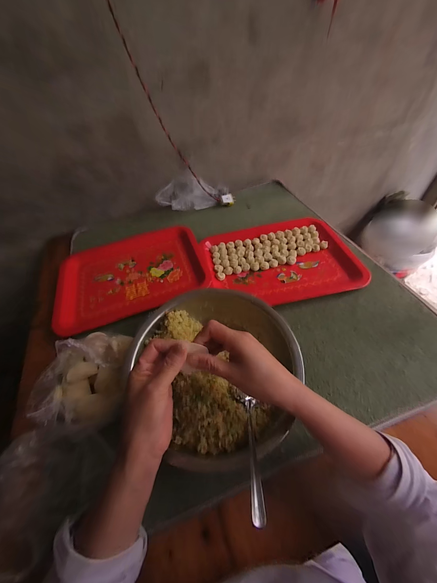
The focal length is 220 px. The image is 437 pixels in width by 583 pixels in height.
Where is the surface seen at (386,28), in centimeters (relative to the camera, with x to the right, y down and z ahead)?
(48.5, -76.0, 63.1)

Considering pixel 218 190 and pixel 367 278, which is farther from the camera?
pixel 218 190

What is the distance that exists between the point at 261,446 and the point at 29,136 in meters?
0.854

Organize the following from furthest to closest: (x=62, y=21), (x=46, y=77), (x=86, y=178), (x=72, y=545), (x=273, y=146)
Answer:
(x=273, y=146)
(x=86, y=178)
(x=46, y=77)
(x=62, y=21)
(x=72, y=545)

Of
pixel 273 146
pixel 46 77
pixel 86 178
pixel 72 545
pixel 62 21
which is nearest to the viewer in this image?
pixel 72 545

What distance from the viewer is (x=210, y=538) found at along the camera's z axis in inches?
12.25

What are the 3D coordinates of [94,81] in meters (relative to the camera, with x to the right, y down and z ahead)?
(-0.289, -0.494, 0.500)

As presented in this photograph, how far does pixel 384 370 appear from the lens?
1.355 ft

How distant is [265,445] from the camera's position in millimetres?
303

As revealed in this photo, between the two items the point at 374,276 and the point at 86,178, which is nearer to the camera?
the point at 374,276

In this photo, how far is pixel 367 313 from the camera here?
480mm

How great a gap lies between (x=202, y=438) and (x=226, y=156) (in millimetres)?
773

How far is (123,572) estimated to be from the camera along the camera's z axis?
24.1 cm

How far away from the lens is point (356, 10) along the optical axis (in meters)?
0.580

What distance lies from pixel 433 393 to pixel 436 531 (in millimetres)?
231

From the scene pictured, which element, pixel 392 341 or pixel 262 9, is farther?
pixel 262 9

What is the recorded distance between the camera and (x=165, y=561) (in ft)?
1.003

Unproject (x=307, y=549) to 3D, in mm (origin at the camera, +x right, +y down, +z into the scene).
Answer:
(111, 323, 297)

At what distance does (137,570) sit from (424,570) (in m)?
0.279

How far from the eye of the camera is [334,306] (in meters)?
0.495

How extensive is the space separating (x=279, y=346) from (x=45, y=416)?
1.290 feet

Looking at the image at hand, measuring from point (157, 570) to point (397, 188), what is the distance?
1.516 meters

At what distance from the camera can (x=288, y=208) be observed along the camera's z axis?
74.3 cm
